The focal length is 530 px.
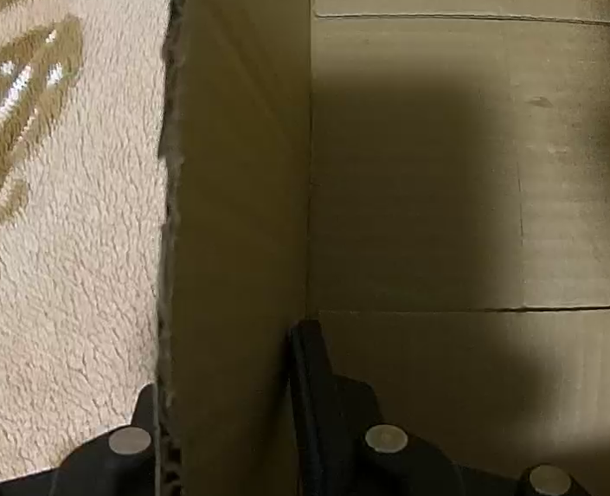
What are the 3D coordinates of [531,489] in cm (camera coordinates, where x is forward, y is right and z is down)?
(7.0, 3.5, 3.7)

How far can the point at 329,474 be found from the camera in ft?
0.249

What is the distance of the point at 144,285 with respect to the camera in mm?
178

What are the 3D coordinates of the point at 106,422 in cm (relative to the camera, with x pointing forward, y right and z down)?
(17.3, -6.9, 6.3)

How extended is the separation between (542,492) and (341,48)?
14.8 centimetres

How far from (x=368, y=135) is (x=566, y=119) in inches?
2.67

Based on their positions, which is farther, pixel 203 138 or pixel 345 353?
pixel 345 353

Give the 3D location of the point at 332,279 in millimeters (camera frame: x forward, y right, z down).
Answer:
(163, 8, 9)

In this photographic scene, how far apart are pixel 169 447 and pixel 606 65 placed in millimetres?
180

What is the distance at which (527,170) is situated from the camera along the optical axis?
0.159m

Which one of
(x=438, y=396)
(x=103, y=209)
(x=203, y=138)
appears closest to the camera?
(x=203, y=138)

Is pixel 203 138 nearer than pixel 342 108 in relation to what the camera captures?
Yes

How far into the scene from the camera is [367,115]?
0.550ft

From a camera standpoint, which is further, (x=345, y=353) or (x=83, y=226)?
(x=83, y=226)

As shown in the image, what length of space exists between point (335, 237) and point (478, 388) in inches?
2.53

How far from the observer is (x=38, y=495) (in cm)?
6.9

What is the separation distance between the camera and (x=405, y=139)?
16.5cm

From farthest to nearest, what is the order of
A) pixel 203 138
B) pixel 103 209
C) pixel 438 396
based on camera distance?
pixel 103 209
pixel 438 396
pixel 203 138

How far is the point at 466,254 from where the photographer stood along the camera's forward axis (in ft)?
0.519

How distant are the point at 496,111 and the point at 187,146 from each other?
129 mm

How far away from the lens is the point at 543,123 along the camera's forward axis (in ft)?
0.524

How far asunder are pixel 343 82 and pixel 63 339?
13.6cm

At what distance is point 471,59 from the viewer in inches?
6.52
